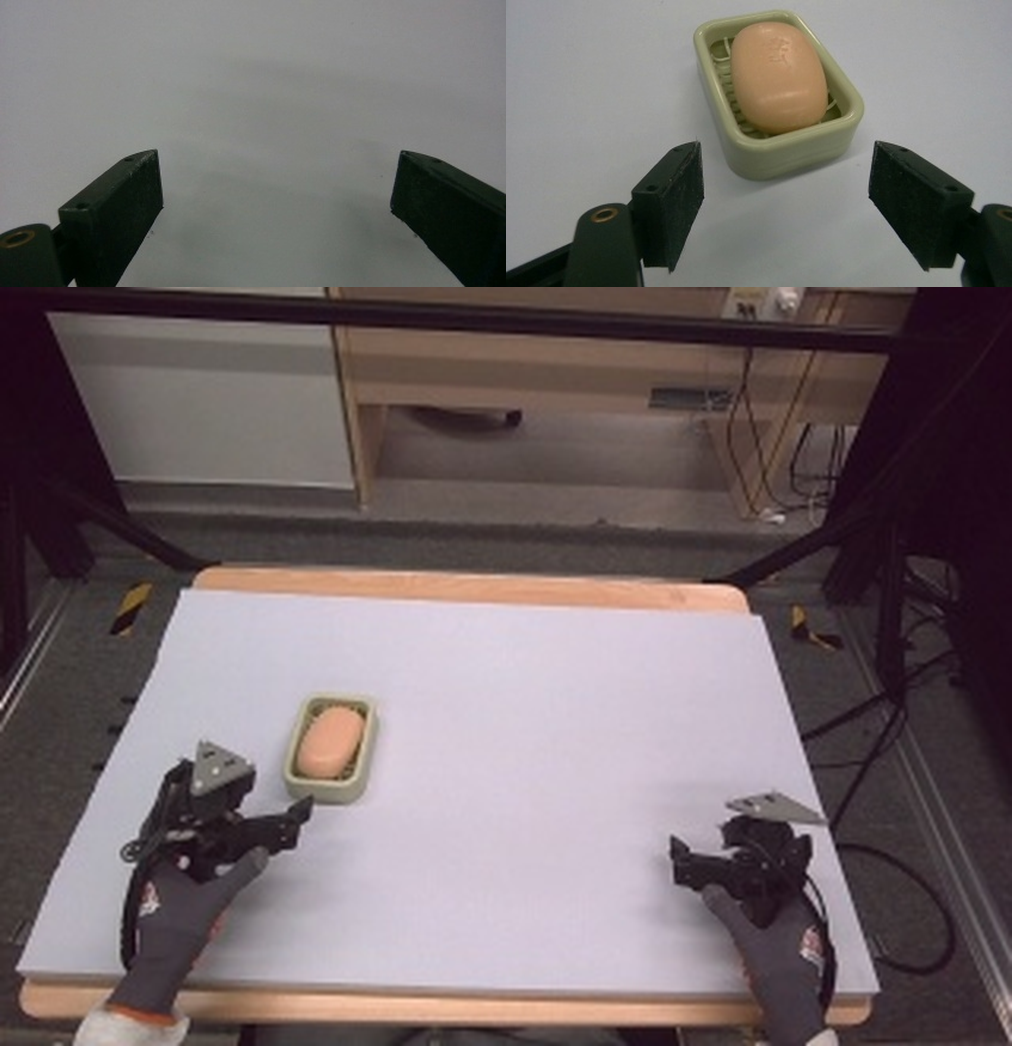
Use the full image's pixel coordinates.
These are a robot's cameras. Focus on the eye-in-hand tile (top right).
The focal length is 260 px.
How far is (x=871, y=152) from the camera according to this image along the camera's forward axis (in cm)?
17.3

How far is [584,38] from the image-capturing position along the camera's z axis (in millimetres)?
231

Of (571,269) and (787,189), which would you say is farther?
(787,189)

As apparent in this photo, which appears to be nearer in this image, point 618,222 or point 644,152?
point 618,222

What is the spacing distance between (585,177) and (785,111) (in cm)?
12.9

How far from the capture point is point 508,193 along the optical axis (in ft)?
0.497

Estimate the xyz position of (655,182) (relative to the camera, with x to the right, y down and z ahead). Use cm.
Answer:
(-2.8, 1.1, 7.1)

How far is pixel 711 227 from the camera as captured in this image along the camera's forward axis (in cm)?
14.4

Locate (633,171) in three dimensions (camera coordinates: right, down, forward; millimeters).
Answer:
(-79, 17, 161)

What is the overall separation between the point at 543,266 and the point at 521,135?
6.49 inches

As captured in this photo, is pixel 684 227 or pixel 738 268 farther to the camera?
pixel 738 268

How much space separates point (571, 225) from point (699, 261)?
7.5cm

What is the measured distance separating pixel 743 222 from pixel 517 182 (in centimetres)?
14.0

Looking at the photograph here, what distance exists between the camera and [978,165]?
168 mm

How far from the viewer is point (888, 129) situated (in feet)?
0.600

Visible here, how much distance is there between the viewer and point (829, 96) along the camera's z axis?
0.171 m

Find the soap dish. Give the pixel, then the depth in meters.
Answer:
(792,148), 0.143 meters

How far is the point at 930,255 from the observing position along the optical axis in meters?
0.071
